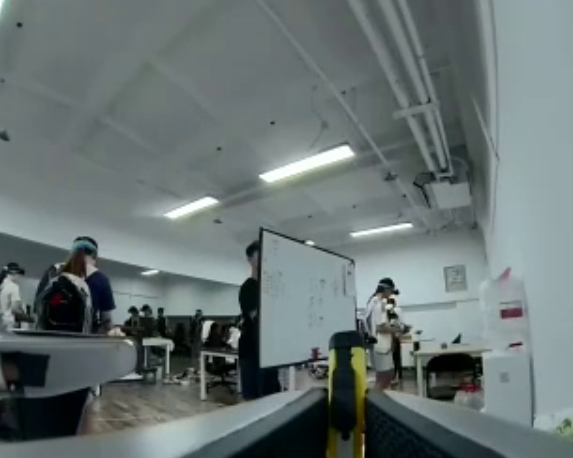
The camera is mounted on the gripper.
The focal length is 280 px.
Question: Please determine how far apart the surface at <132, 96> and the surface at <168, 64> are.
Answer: approximately 74 centimeters

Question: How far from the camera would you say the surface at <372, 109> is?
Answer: approximately 312 centimeters

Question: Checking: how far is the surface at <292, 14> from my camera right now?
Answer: approximately 225 centimeters

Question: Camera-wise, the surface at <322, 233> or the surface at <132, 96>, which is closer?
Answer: the surface at <132, 96>

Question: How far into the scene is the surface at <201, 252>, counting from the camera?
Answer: approximately 595 centimeters

